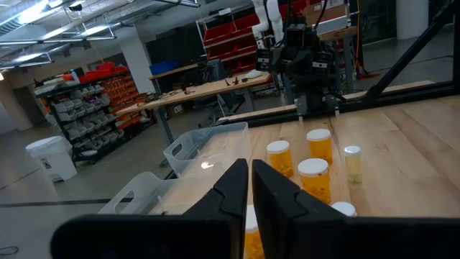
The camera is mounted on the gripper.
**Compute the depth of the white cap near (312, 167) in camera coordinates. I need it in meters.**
0.36 m

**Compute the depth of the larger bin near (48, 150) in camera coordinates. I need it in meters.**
3.15 m

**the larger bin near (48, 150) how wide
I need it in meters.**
0.63 m

